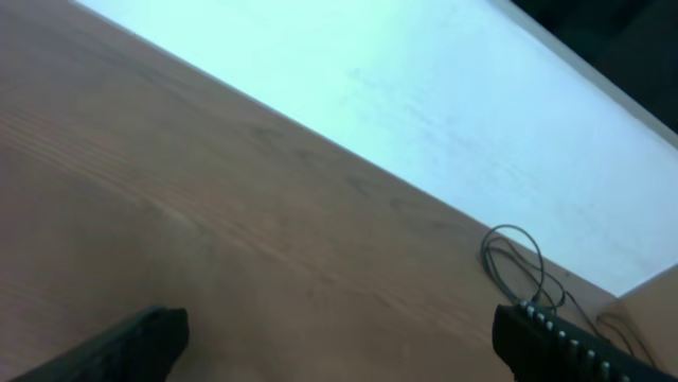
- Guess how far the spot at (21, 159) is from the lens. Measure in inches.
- 13.1 in
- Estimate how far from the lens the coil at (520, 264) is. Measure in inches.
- 29.4 in
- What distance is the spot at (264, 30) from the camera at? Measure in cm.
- 57.0 cm
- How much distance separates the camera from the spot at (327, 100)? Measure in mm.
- 643 mm
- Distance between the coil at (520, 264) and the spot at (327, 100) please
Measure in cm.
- 54.1 cm
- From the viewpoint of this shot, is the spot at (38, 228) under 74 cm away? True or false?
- True
